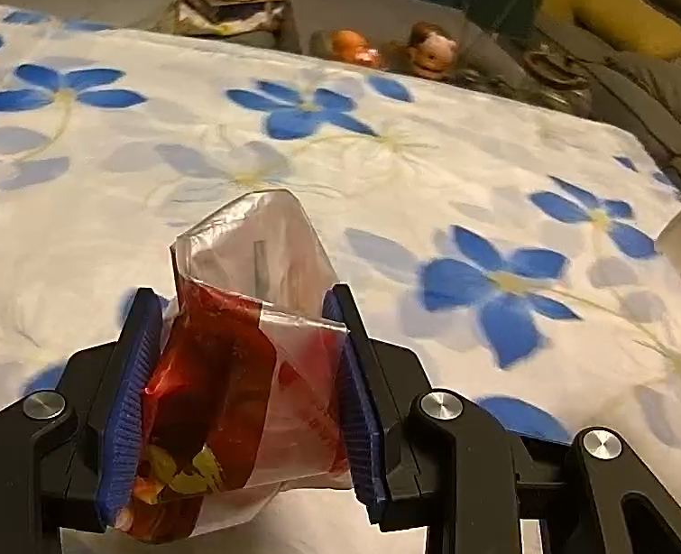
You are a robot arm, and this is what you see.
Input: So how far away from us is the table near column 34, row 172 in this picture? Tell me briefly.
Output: The table near column 34, row 172 appears at a camera distance of 0.257m.
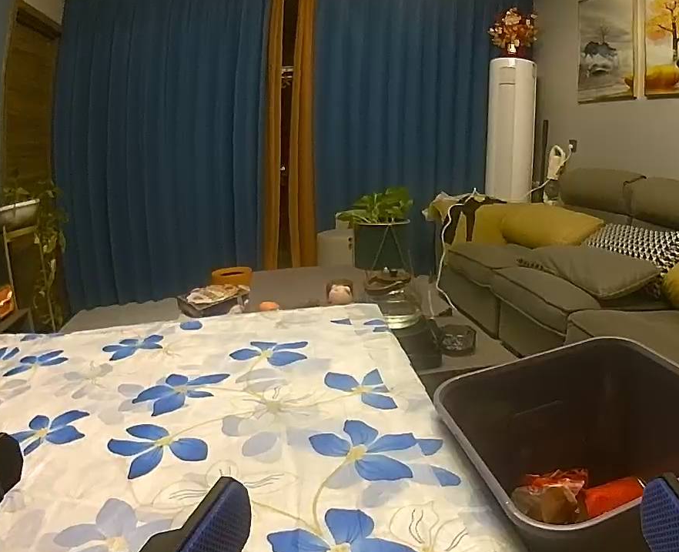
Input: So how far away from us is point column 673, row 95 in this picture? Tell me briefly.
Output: Point column 673, row 95 appears at a camera distance of 1.984m.
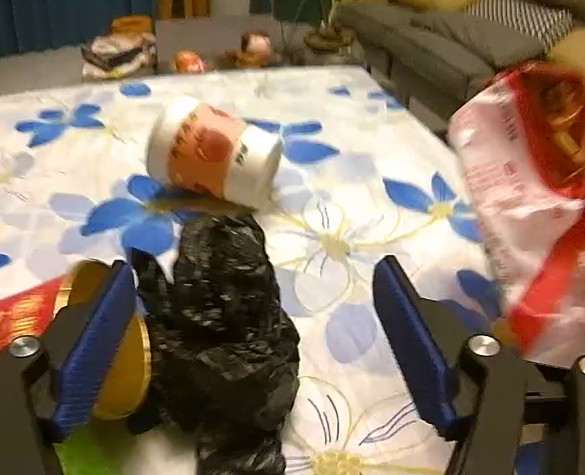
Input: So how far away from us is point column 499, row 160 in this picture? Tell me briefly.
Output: Point column 499, row 160 appears at a camera distance of 0.160m.
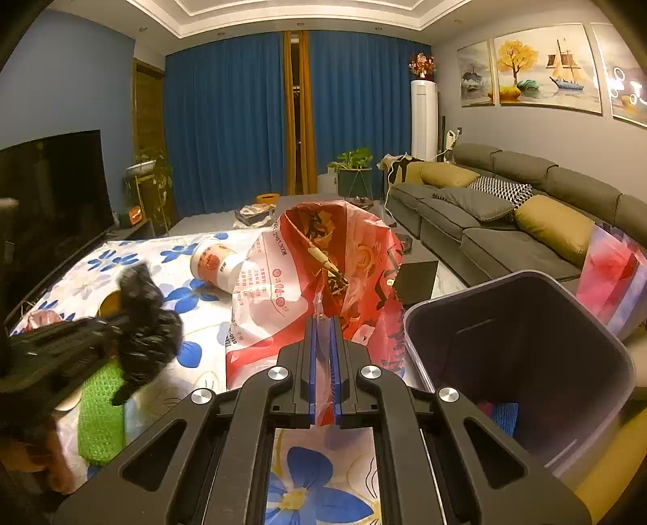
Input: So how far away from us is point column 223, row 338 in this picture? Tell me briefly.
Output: Point column 223, row 338 appears at a camera distance of 0.266m.
